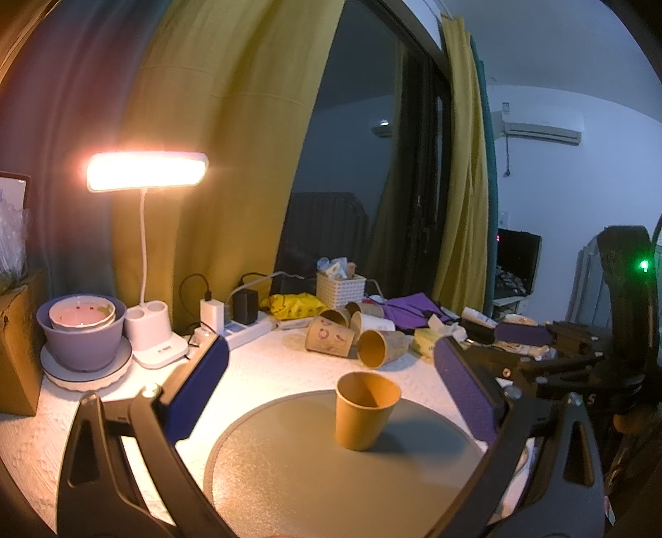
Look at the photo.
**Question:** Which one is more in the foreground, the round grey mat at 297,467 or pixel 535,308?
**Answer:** round grey mat at 297,467

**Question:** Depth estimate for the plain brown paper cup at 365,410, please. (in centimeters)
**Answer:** 21.5

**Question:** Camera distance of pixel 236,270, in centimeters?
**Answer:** 49.2

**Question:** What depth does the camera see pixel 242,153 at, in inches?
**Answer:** 16.8

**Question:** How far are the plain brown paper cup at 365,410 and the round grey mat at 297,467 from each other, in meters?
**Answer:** 0.099

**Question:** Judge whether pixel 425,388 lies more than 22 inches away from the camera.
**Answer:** no

